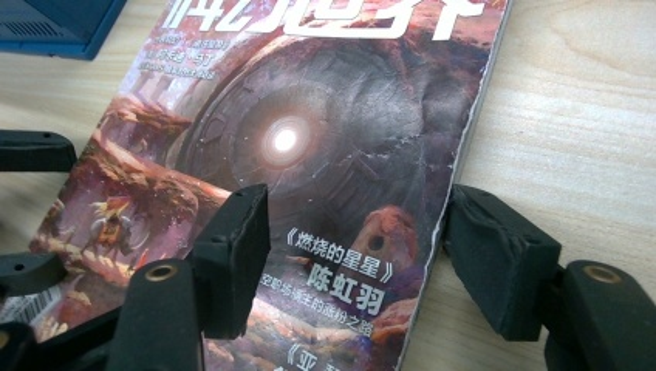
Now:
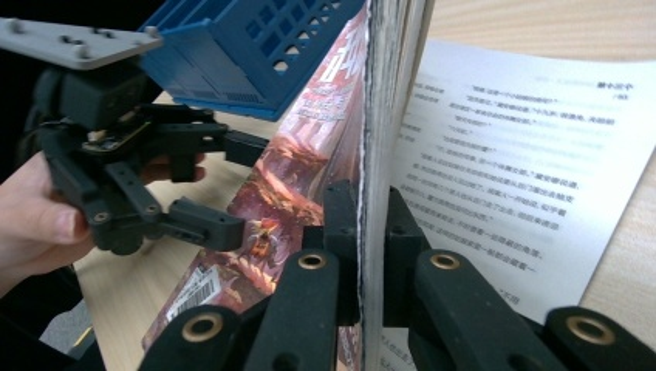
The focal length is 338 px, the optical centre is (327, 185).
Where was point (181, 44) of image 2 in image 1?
out of view
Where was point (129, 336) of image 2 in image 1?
out of view
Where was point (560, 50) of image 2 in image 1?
out of view
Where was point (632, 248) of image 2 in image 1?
[498, 162]
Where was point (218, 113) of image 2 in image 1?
[9, 56]
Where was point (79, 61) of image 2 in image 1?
out of view
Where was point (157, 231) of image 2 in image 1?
out of view
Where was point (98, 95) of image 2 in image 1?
out of view
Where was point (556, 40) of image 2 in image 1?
out of view
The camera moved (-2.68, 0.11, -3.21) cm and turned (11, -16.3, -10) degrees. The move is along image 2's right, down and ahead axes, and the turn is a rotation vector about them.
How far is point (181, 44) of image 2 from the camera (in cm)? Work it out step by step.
Same point in image 1: out of view, so can't triangulate
Estimated depth ≈ 28.4 cm
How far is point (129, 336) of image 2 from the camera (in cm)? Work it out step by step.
Same point in image 1: out of view, so can't triangulate
Estimated depth ≈ 22.7 cm
